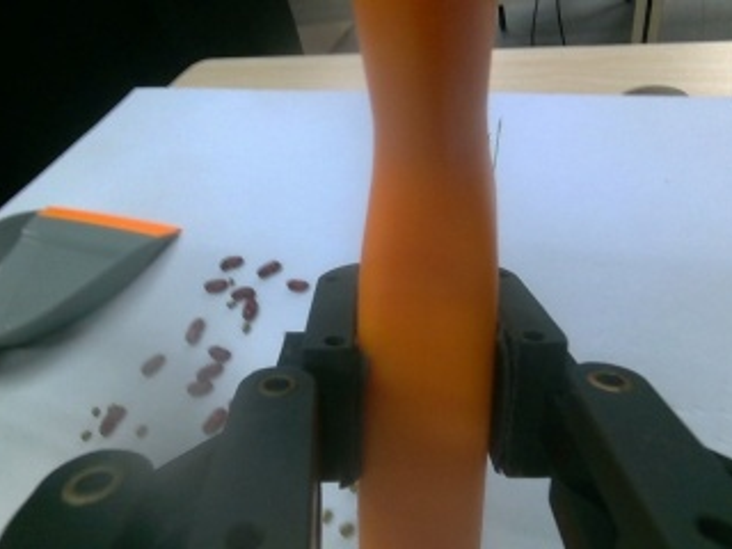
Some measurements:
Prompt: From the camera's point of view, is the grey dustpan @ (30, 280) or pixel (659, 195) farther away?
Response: The grey dustpan @ (30, 280)

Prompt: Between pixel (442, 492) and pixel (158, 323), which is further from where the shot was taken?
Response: Pixel (158, 323)

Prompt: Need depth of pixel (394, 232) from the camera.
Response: 7.7 cm

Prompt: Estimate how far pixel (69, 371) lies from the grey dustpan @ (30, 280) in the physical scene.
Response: 12.0 cm

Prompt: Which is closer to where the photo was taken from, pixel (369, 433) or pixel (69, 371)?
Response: Pixel (369, 433)

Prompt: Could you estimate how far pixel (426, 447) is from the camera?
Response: 8.1 cm

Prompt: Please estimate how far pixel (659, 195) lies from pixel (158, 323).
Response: 31.1 cm

